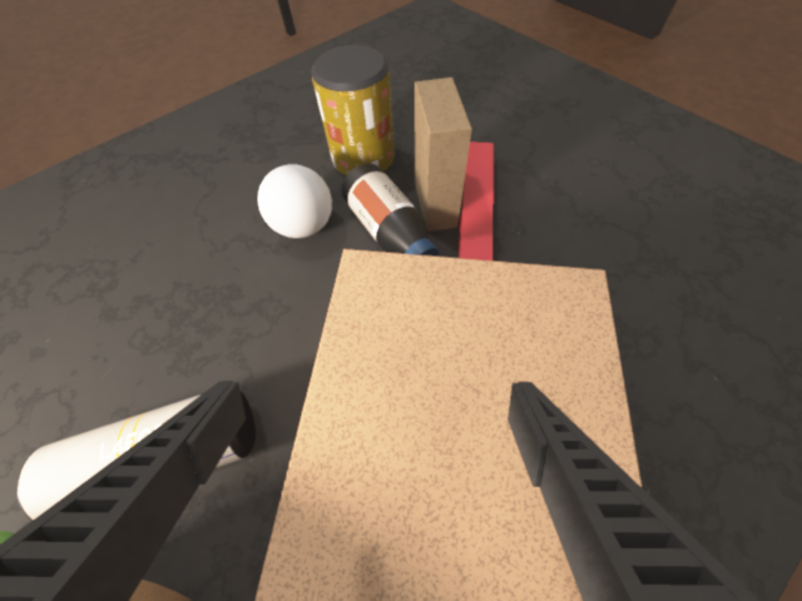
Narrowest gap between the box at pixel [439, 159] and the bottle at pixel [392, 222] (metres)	0.007 metres
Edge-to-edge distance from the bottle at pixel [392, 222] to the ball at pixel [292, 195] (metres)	0.013 metres
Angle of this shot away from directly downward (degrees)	30°
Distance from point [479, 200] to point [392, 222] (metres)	0.100 metres
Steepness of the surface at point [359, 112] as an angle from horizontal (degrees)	90°
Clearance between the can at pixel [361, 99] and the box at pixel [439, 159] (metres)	0.039 metres
